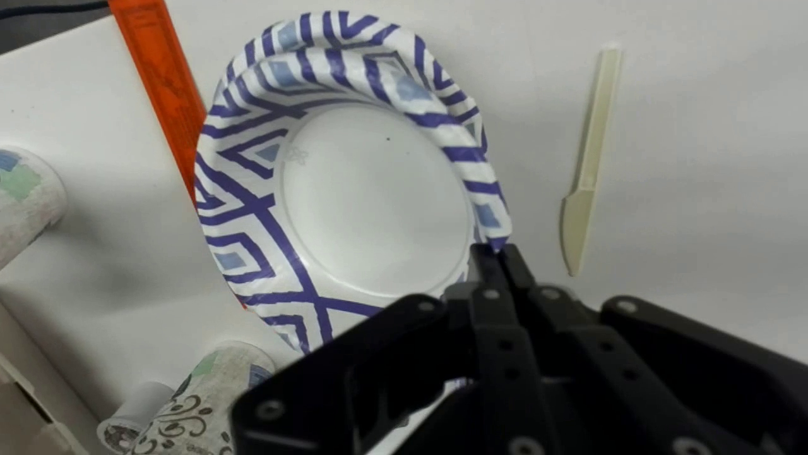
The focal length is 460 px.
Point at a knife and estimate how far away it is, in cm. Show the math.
Pixel: (576, 210)
Edge pixels: (566, 264), (609, 47)
Span in the image = sqrt((609 - 566)^2 + (264 - 47)^2) = 221 px
Real span ≈ 13.9 cm
Distance from the camera = focal length * real span / span in the image = 460 * 13.9 / 221 = 28.9 cm
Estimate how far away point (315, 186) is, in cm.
21.9
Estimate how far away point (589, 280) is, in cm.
32.5
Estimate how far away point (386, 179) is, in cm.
20.7
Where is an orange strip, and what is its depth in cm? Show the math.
Pixel: (175, 83)
Edge pixels: (151, 101), (194, 83)
Span in the image = sqrt((194 - 151)^2 + (101 - 83)^2) = 47 px
Real span ≈ 2.9 cm
Distance from the camera = focal length * real span / span in the image = 460 * 2.9 / 47 = 28.4 cm
